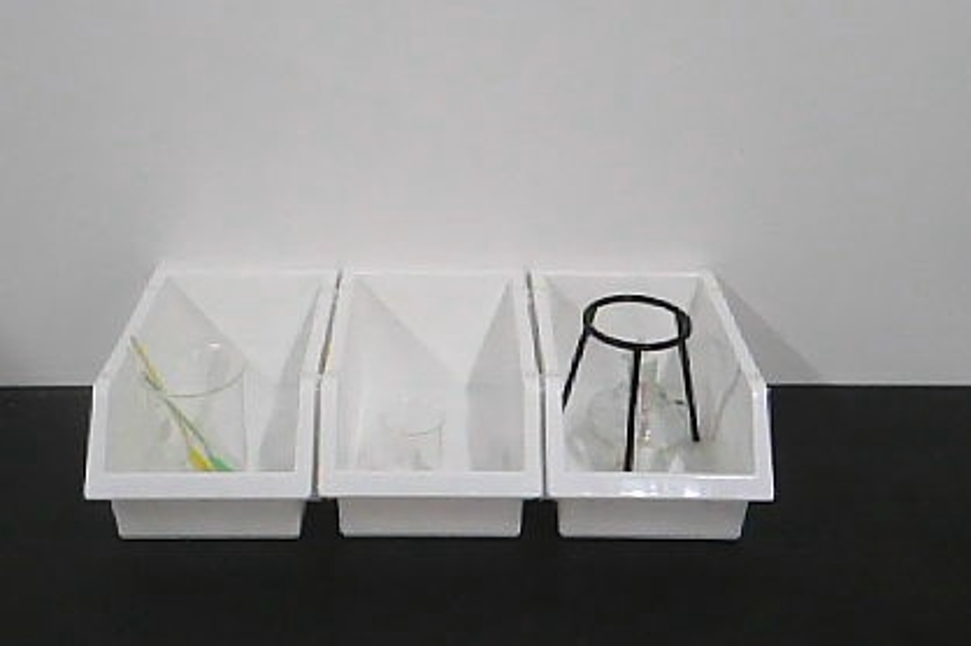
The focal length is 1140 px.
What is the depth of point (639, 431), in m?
0.888
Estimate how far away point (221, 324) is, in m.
0.973
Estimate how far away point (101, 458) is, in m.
0.791
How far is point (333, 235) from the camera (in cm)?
95.7
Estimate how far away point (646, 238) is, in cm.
95.5
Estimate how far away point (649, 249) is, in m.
0.959
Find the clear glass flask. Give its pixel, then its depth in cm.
(656, 396), 86.6 cm
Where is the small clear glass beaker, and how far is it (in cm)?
(414, 426), 92.9 cm
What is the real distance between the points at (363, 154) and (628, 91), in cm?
21.7
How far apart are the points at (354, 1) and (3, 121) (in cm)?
30.2
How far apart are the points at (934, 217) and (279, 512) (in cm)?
58.7
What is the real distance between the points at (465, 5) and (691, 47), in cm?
17.8
